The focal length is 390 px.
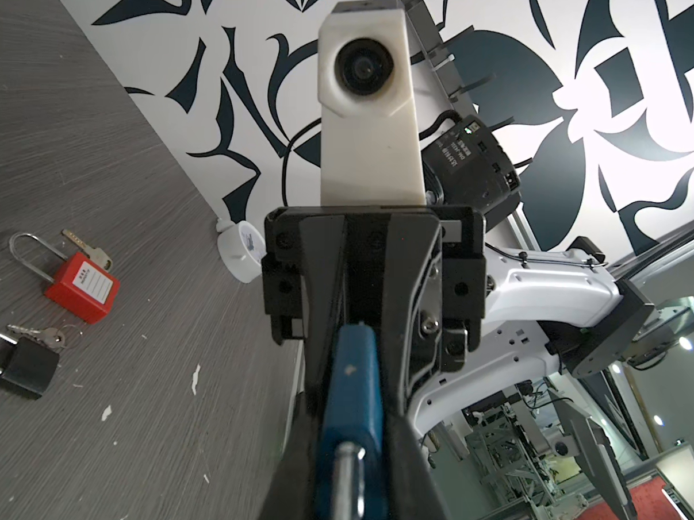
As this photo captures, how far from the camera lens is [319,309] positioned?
0.12 meters

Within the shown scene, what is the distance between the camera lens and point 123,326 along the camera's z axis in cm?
37.0

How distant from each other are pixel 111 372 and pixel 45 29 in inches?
16.59

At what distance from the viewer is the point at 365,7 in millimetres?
132

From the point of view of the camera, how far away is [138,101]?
0.63 meters

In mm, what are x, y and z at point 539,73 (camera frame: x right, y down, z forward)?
(330, -299, 633)

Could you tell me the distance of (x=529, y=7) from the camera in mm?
594

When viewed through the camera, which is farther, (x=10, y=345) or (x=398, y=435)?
(x=10, y=345)

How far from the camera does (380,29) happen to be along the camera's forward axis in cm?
12.4

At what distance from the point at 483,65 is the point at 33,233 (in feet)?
2.12

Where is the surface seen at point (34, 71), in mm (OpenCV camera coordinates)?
(-347, -196, 410)

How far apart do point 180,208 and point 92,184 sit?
0.14 m

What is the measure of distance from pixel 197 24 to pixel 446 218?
61.1 centimetres

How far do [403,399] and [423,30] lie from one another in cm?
61.9

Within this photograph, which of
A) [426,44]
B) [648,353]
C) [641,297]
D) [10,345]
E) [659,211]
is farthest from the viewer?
[659,211]

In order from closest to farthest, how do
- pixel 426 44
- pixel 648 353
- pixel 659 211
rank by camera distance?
1. pixel 426 44
2. pixel 648 353
3. pixel 659 211

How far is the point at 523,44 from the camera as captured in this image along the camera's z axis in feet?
2.02

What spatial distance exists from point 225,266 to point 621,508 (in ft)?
2.32

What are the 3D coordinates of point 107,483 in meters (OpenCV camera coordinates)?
(-0.173, 0.149, 0.295)

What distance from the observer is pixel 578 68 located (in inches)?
24.86

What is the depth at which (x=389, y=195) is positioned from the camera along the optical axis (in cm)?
17.1

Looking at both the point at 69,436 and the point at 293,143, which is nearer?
the point at 69,436

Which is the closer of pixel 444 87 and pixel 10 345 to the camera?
pixel 10 345
